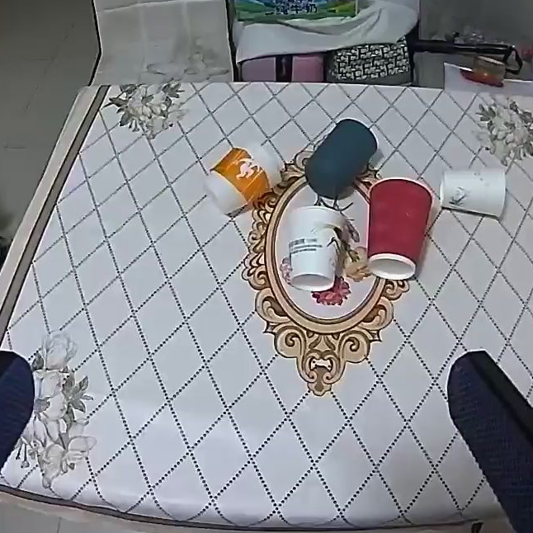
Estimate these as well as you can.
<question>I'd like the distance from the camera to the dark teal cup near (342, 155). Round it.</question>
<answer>Close to 71 centimetres.</answer>
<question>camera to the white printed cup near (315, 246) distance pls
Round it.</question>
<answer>About 62 centimetres from the camera.</answer>
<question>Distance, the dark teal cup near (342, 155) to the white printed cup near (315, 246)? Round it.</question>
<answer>Just about 16 centimetres.</answer>
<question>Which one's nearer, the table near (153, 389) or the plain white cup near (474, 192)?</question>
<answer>The table is nearer.</answer>
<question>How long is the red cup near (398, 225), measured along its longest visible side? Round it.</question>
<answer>13 centimetres.</answer>
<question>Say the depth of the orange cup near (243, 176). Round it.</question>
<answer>It's about 68 centimetres away.</answer>
